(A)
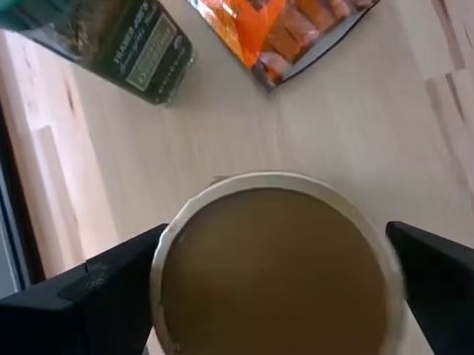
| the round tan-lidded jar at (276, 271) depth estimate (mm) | 81 |
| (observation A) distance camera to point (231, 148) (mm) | 186 |
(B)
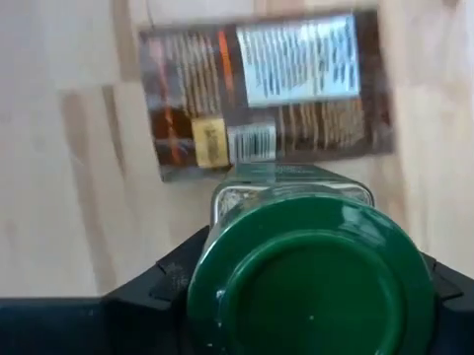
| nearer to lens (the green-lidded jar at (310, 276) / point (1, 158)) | green-lidded jar at (310, 276) |
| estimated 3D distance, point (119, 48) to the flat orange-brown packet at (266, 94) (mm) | 78 |
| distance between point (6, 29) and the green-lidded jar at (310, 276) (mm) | 188 |
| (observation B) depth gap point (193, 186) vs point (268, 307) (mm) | 111 |
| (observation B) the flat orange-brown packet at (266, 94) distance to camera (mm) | 162 |
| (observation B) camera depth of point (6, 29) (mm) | 163 |
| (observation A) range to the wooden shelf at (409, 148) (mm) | 303 |
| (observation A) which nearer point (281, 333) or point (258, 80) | point (281, 333) |
